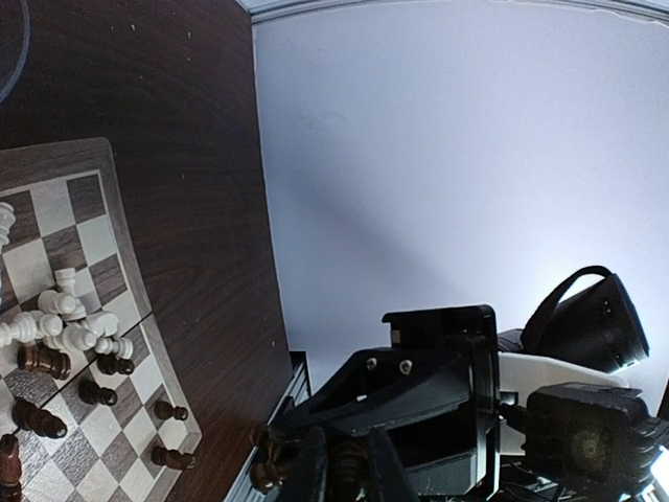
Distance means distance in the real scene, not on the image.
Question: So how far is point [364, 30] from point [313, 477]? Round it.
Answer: Around 70 cm, point to point.

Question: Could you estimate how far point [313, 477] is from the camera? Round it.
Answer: 7 cm.

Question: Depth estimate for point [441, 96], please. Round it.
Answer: I'd estimate 58 cm.

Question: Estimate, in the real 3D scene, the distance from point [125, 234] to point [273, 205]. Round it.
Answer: That's roughly 44 cm.

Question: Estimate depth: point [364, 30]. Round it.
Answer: Depth: 57 cm.

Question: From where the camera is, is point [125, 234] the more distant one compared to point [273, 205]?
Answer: No.

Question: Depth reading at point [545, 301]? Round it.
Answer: Around 19 cm.

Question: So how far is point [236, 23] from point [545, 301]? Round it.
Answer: Around 59 cm.

